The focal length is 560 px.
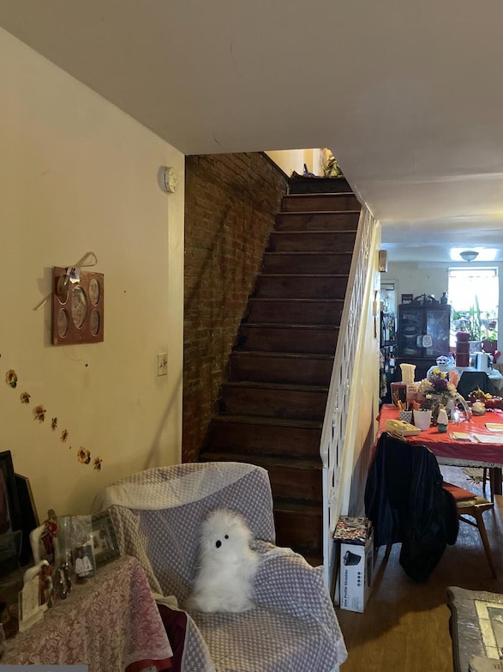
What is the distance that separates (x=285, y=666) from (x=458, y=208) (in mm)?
3819

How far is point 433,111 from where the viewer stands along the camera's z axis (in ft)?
7.90

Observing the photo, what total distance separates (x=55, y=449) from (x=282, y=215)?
12.3 feet

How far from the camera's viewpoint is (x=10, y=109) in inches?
71.7

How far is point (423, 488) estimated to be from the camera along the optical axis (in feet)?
11.0

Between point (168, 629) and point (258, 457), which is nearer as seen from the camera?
point (168, 629)

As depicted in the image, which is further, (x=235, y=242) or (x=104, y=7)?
(x=235, y=242)

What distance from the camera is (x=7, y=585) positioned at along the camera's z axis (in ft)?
5.19

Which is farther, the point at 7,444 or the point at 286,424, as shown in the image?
the point at 286,424

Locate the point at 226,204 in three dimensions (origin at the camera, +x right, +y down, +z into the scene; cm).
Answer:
(-18, -94, 399)

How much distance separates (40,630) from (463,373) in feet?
19.8

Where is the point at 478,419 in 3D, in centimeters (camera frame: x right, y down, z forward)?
(183, 67, 451)

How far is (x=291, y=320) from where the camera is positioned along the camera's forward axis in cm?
454

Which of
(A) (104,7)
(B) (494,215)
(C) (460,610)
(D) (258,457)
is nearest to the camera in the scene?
(A) (104,7)

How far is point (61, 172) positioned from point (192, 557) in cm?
165

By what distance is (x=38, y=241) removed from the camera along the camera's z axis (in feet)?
6.44

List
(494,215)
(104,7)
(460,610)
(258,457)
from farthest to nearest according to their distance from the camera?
(494,215) → (258,457) → (460,610) → (104,7)

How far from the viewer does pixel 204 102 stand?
7.74 feet

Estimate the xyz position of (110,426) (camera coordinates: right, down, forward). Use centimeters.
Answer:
(-63, 41, 247)

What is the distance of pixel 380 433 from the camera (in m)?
3.91

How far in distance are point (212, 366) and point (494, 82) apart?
242 cm

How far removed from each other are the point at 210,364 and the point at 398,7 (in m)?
2.61

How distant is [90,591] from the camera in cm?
166
